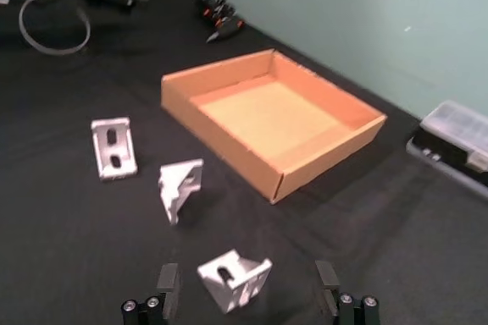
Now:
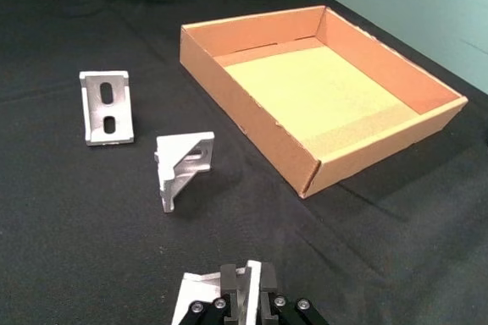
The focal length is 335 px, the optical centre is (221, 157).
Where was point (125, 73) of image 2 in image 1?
[126, 119]
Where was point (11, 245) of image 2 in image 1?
[59, 261]
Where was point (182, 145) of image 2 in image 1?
[181, 172]
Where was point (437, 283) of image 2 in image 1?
[376, 252]
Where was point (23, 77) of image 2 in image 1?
[34, 128]
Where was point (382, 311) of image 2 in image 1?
[339, 275]
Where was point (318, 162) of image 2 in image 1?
[282, 174]
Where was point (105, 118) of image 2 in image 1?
[112, 157]
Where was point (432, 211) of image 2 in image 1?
[369, 202]
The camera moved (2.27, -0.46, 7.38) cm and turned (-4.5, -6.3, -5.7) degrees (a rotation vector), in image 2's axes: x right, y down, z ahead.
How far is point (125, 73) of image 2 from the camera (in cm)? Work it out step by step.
Match in image 1: (126, 119)
Lens distortion: small
Corrected for the turn = (126, 119) rotated by (4.5, 6.3, 5.7) degrees = (169, 86)
Parallax in x = 169 - 125 = 44 px
Pixels from centre = 169 - 221 = -52 px
Depth = (focal length * move right - pixels from centre * move ahead) / parallax = (335 * 2.27 - (-52) * 7.38) / 44 = (760.45 - (-383.76)) / 44 = 1144.21 / 44 = 26.0 cm
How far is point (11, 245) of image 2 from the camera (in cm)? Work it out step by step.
Match in image 1: (59, 261)
Lens distortion: small
Corrected for the turn = (59, 261) rotated by (4.5, 6.3, 5.7) degrees = (97, 215)
Parallax in x = 97 - 11 = 86 px
Pixels from centre = 97 - 221 = -124 px
Depth = (focal length * move right - pixels from centre * move ahead) / parallax = (335 * 2.27 - (-124) * 7.38) / 86 = (760.45 - (-915.12)) / 86 = 1675.57 / 86 = 19.5 cm
